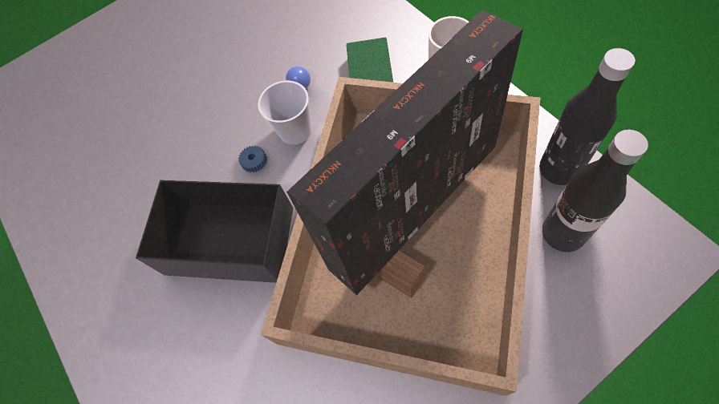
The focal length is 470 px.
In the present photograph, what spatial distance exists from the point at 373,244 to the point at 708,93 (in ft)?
6.130

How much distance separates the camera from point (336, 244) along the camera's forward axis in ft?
1.473

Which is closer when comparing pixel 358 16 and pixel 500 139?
pixel 500 139

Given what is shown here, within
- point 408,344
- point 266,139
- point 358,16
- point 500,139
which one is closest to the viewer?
point 408,344

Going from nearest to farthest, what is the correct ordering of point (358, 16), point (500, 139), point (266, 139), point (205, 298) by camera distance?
point (205, 298) < point (500, 139) < point (266, 139) < point (358, 16)

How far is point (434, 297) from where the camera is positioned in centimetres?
63.6

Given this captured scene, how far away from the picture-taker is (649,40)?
6.280 feet

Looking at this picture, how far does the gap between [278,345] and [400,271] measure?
19.6 cm

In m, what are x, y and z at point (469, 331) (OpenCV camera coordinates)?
(0.143, 0.169, 0.612)

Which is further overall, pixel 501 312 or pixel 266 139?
pixel 266 139

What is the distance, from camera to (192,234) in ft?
2.361

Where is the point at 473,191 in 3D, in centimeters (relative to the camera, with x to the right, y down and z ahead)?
(16.9, -1.6, 69.8)

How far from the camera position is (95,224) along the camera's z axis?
75.0 cm

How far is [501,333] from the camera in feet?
1.968

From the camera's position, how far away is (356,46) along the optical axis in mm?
804

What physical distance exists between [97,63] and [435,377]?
2.752ft

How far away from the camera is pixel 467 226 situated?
0.675 metres

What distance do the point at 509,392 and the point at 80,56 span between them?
95.8 cm

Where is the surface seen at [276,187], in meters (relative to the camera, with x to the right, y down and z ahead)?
(-0.116, -0.021, 0.657)

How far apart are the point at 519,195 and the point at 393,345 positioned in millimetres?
263

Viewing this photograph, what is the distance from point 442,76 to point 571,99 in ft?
0.692

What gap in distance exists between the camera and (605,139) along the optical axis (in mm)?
1742
